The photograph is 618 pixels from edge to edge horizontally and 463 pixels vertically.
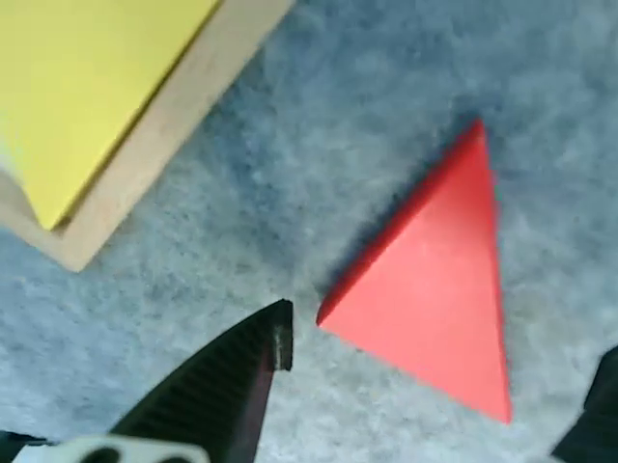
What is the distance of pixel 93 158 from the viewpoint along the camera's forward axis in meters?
0.101

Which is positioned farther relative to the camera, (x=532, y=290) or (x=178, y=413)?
(x=532, y=290)

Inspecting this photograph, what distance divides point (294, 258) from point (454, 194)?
0.048 meters

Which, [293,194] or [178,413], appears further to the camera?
[293,194]

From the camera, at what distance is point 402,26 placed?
0.274 ft

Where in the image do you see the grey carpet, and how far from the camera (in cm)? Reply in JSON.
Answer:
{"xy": [319, 115], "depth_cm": 9.6}

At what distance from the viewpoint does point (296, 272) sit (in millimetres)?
124

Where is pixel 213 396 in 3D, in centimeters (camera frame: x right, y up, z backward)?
(-2.1, -3.3, -8.7)

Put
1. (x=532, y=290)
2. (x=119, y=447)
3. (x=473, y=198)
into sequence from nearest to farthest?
(x=119, y=447)
(x=473, y=198)
(x=532, y=290)

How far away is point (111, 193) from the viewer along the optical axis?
10.6 cm

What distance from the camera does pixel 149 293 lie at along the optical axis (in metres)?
0.140

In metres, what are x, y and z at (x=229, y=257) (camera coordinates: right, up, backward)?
(-0.026, -0.007, -0.125)

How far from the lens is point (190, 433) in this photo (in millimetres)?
79

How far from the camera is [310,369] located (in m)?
0.150

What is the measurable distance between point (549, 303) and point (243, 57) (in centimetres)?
9.8

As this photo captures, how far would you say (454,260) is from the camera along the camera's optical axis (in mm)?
104

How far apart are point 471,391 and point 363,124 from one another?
8.7 centimetres
